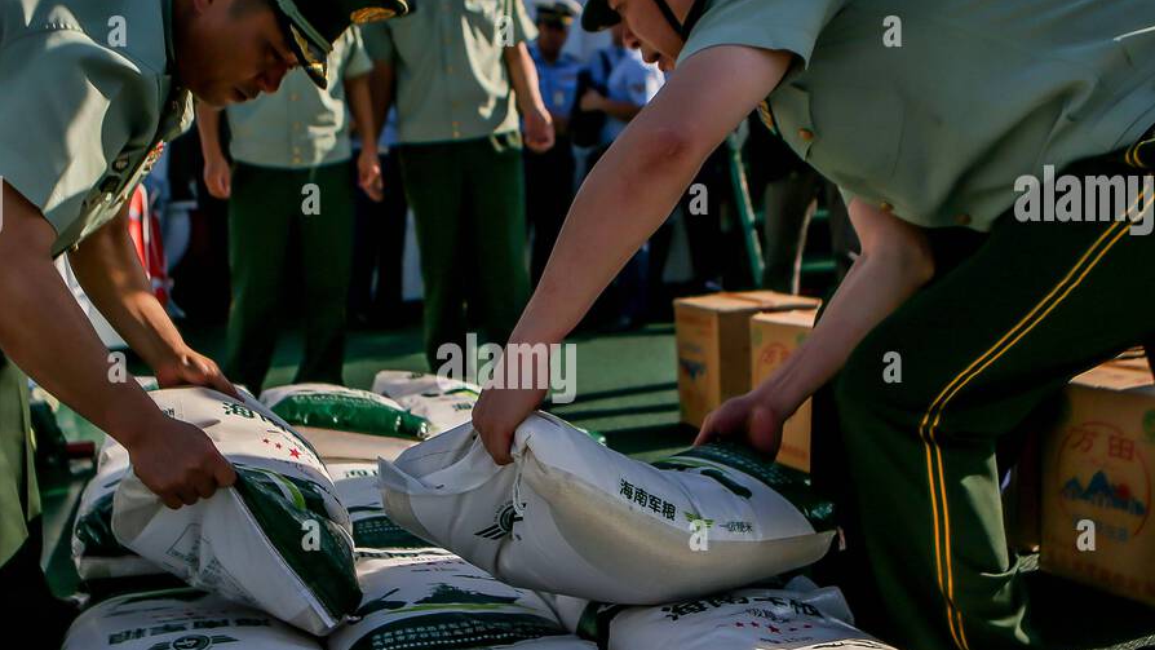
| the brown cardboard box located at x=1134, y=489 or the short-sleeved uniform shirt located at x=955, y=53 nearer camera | the short-sleeved uniform shirt |
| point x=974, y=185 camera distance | 1.93 meters |
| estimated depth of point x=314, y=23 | 1.94 meters |
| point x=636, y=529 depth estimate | 1.86 meters |
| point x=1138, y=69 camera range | 1.83 meters |
